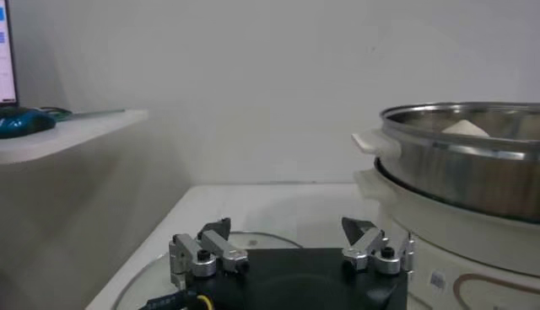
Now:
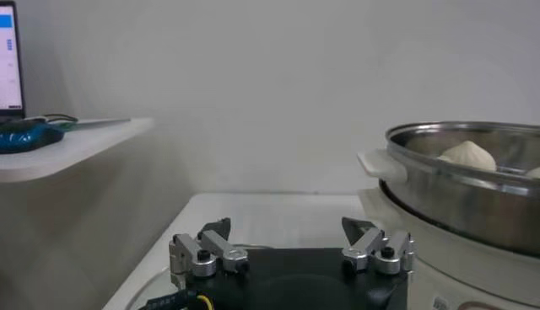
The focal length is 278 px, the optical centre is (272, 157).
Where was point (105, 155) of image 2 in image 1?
[100, 149]
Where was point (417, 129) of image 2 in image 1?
[412, 110]
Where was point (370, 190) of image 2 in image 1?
[366, 171]
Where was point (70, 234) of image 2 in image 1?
[67, 231]
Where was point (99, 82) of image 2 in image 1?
[93, 75]
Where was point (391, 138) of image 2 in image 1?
[387, 117]
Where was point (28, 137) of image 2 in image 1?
[19, 123]
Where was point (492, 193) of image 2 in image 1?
[487, 160]
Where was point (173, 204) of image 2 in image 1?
[170, 197]
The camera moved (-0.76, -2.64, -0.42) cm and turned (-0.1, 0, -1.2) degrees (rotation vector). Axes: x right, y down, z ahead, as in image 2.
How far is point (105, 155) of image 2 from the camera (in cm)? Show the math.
Same point in image 1: (100, 149)
Lens distortion: small
With the camera's turn undone = (100, 149) rotated by (0.1, 0, 1.2) degrees = (100, 145)
Disparity in y = 145 − 155 = -10 px
Pixels from centre = 145 − 157 = -12 px
Depth = (focal length × move down − pixels from centre × move ahead) ÷ disparity = (278 × (-2.64) − (-12) × (-0.42)) ÷ (-10) = (-733.92 − 5.04) ÷ (-10) = -738.96 ÷ (-10) = 73.9 cm
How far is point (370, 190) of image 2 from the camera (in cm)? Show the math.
Same point in image 1: (366, 171)
Lens distortion: small
With the camera's turn undone = (366, 171) rotated by (0.1, 0, 1.2) degrees = (366, 172)
Disparity in y = 172 − 190 = -18 px
Pixels from centre = 172 − 157 = 15 px
Depth = (focal length × move down − pixels from centre × move ahead) ÷ disparity = (278 × (-2.64) − 15 × (-0.42)) ÷ (-18) = (-733.92 − (-6.3)) ÷ (-18) = -727.62 ÷ (-18) = 40.4 cm
